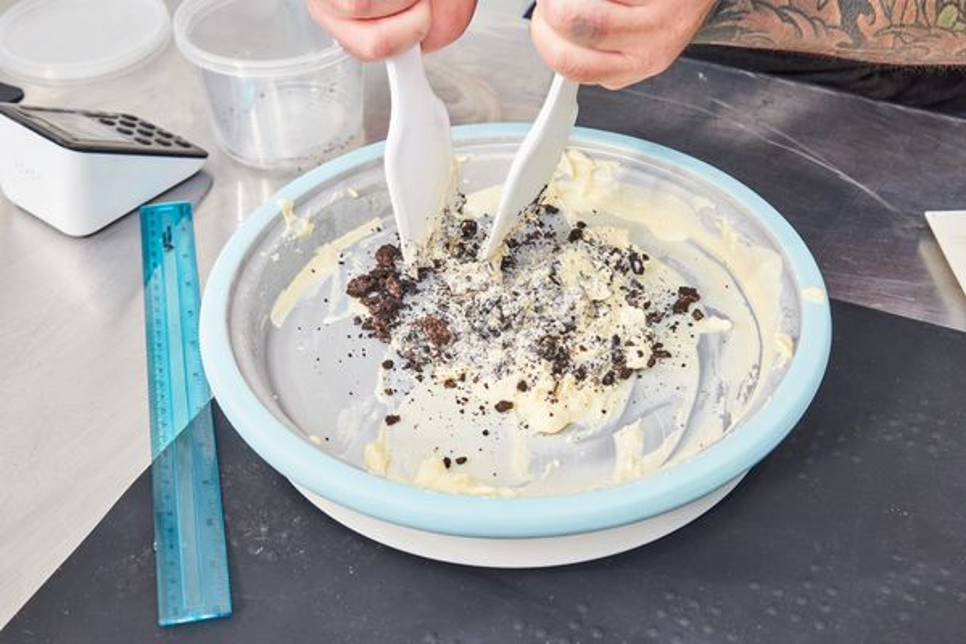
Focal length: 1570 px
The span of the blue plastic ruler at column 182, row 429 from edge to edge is 33 mm.
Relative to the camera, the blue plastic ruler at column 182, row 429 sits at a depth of 910 mm.
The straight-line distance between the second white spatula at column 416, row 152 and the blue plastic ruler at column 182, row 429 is 210 mm.
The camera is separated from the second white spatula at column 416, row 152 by 897 mm.
